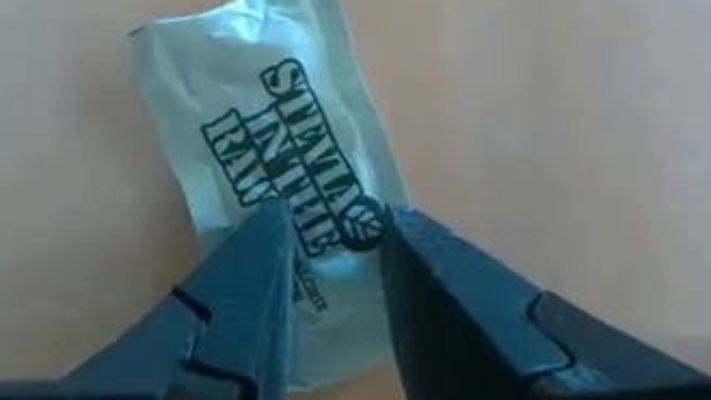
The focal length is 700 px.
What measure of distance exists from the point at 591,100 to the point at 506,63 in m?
0.015

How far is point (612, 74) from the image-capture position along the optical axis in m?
0.115

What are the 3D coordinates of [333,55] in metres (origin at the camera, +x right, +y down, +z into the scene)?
(-0.003, -0.022, 0.103)

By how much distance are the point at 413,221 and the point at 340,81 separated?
0.075 feet

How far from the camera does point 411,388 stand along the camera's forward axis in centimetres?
9.7

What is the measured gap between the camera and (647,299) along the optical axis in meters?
0.112

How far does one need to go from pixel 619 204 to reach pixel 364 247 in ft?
0.135

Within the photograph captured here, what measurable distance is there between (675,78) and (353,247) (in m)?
0.060

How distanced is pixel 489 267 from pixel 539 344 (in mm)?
19

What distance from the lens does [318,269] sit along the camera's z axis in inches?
3.96

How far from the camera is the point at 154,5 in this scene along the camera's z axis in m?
0.103

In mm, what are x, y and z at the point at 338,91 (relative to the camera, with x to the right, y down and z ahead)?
(-3, -16, 103)

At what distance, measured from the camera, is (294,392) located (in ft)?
0.336

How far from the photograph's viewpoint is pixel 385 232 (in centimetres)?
10.3

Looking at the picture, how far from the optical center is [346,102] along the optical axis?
10.3cm

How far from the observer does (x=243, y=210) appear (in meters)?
0.099

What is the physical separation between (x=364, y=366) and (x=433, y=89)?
42 mm

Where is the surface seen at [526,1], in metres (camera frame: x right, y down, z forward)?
(0.027, -0.032, 0.113)
